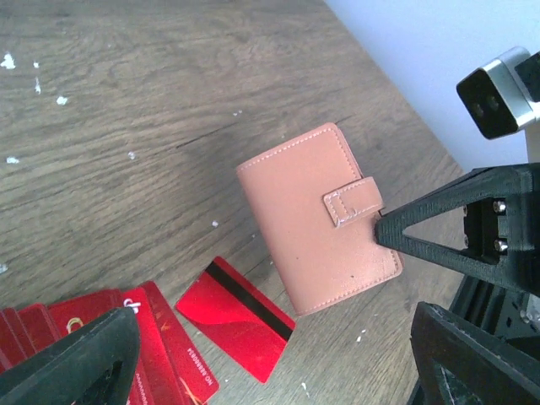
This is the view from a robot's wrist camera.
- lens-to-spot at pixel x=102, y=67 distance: 11 inches
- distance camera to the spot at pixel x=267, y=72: 16 inches
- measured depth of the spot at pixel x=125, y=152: 10 inches
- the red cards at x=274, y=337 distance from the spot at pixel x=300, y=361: 1 inch
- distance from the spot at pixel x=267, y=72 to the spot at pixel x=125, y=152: 8 inches
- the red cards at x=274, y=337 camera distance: 10 inches
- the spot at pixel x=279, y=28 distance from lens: 18 inches
